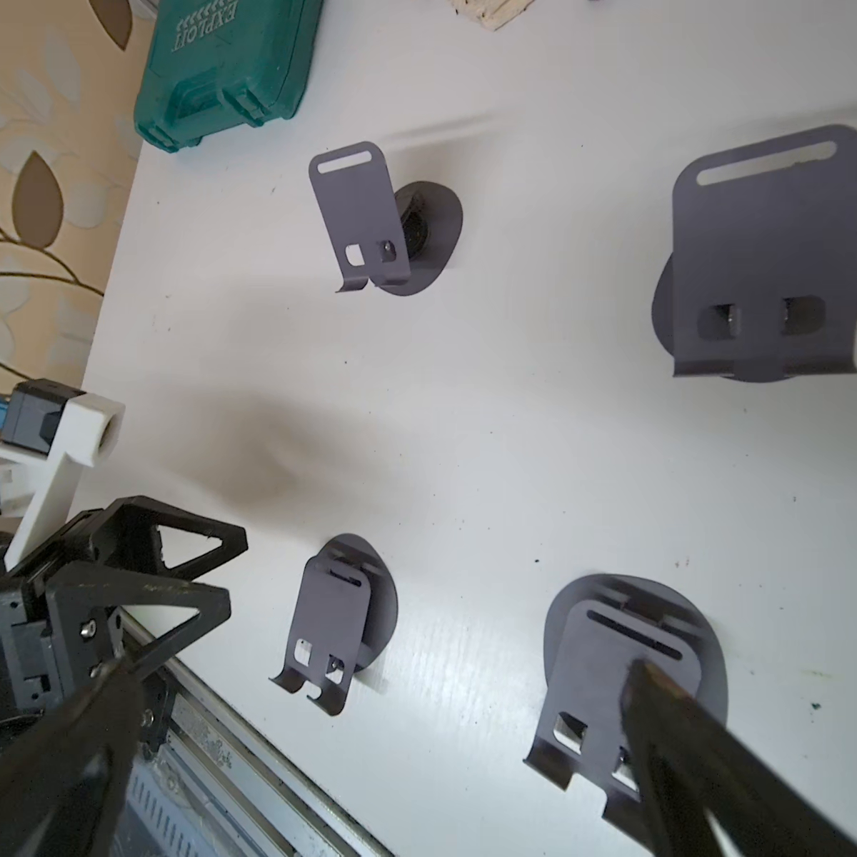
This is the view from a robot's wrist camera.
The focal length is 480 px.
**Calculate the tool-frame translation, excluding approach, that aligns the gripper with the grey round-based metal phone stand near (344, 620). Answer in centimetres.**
left: 2.3, down: 16.8

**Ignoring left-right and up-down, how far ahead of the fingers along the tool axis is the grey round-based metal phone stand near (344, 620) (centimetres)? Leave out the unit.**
17.0

